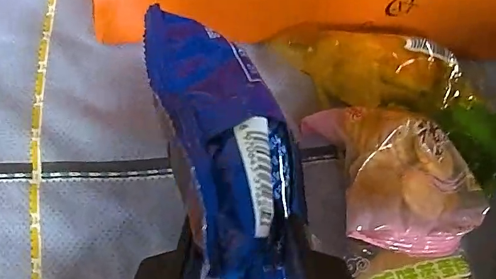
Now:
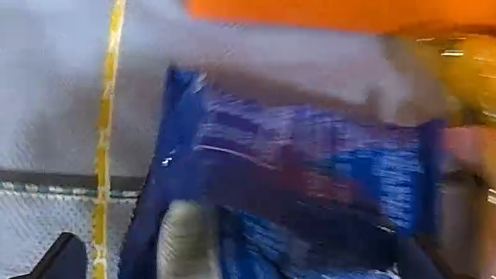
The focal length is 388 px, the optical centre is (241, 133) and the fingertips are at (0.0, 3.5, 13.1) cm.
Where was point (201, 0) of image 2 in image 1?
[107, 28]
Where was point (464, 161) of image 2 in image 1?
[329, 137]
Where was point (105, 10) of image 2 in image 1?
[35, 41]
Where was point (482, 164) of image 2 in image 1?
[346, 138]
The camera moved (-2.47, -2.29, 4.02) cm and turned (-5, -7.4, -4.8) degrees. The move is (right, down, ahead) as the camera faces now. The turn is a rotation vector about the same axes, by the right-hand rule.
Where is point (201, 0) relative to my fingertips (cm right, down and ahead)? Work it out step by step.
In image 1: (107, 28)
Lens distortion: too large to triangulate
Estimated depth ≈ 14.8 cm
Right of the camera ≈ -1.6 cm
Down from the camera ≈ -5.3 cm
From the fingertips = (right, down, depth) - fingertips = (-1.6, -5.3, 14.8) - (0.0, 3.5, 13.1) = (-1.6, -8.8, 1.7) cm
If I closed now, would that point be between the fingertips? no
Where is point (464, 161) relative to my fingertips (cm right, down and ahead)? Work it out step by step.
In image 1: (329, 137)
Lens distortion: too large to triangulate
Estimated depth ≈ 14.9 cm
Right of the camera ≈ 9.7 cm
Down from the camera ≈ 1.2 cm
From the fingertips = (right, down, depth) - fingertips = (9.7, 1.2, 14.9) - (0.0, 3.5, 13.1) = (9.7, -2.3, 1.8) cm
If I closed now, would that point be between the fingertips? no
